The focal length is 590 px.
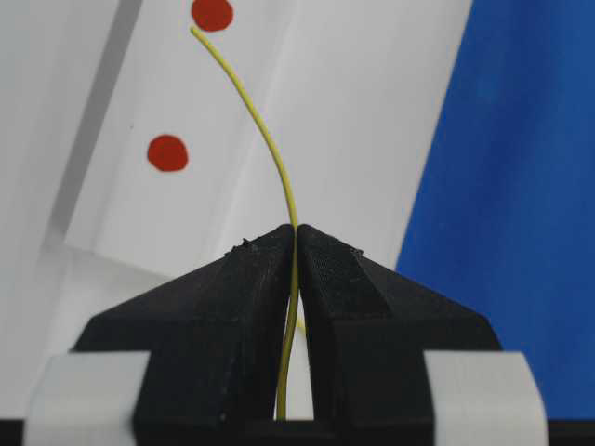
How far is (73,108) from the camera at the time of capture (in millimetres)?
259

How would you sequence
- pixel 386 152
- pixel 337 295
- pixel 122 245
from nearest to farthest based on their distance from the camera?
pixel 337 295 → pixel 122 245 → pixel 386 152

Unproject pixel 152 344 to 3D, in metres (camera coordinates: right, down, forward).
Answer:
(-0.017, 0.015, 0.072)

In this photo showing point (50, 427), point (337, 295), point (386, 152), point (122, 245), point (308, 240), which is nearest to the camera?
point (50, 427)

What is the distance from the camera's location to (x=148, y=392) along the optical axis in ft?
0.214

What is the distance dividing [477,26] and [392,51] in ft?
0.154

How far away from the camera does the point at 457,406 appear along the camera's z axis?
6.4 centimetres

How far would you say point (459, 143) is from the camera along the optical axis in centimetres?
28.8

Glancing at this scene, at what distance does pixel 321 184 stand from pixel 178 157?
68 mm

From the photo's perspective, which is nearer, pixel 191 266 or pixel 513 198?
pixel 191 266

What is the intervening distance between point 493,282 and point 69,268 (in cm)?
19.8

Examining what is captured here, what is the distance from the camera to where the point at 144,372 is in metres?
0.068

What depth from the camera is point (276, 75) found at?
0.897 ft

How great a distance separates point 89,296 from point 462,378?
21.9 centimetres

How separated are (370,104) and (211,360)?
0.745 ft

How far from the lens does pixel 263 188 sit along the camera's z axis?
0.271 m

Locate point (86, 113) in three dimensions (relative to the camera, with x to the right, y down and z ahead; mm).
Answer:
(-88, -46, 260)

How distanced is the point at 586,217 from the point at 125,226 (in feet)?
0.723

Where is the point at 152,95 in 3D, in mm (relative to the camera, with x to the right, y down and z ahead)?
(-55, -51, 244)

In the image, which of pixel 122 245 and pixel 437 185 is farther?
pixel 437 185

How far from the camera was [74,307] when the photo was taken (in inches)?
10.13

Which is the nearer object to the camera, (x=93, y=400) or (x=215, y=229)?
(x=93, y=400)

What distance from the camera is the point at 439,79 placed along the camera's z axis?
0.936 feet
